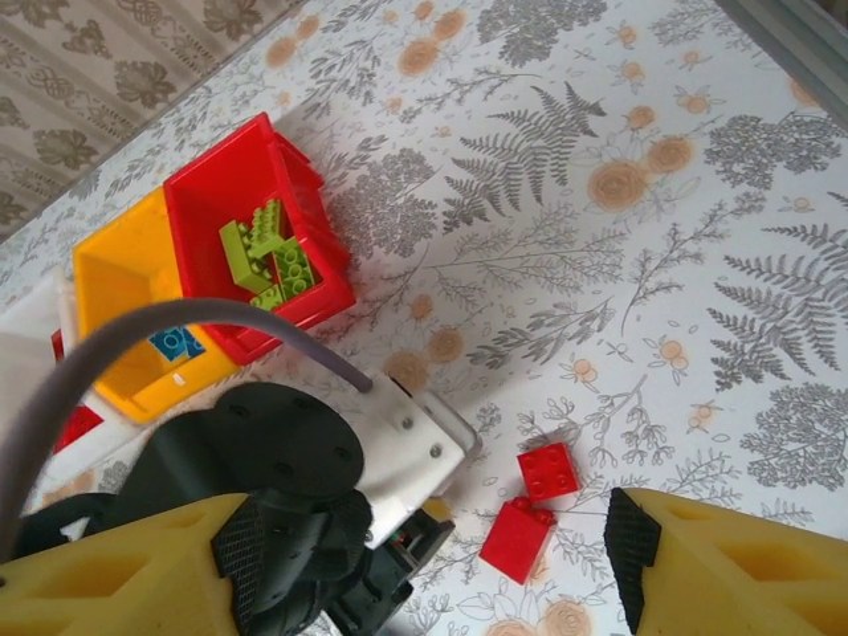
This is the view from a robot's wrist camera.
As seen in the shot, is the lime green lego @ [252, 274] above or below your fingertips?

Above.

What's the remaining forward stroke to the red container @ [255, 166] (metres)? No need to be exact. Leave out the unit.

0.42

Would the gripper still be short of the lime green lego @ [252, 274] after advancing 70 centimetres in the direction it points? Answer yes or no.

No.

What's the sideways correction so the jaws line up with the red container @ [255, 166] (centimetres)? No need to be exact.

16 to the left

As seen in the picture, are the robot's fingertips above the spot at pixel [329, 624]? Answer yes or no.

Yes.

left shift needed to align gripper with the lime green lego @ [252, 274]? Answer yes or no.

Yes.

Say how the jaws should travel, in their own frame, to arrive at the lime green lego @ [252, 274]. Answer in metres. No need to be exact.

0.15 to the left, then 0.09 down, then 0.36 forward

